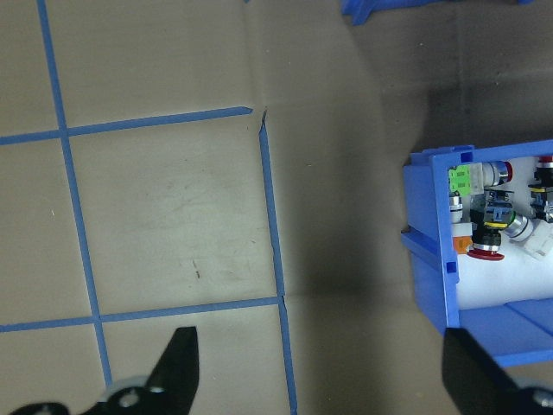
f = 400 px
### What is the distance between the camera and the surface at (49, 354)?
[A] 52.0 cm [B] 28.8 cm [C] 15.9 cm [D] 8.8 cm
A

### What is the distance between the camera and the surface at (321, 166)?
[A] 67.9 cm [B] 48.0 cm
B

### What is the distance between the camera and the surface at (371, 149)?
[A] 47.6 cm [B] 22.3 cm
A

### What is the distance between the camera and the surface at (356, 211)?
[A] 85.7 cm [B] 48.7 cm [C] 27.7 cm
B

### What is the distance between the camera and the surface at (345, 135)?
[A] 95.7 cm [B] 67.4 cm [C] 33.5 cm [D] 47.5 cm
D

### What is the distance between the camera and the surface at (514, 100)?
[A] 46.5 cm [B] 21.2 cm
A

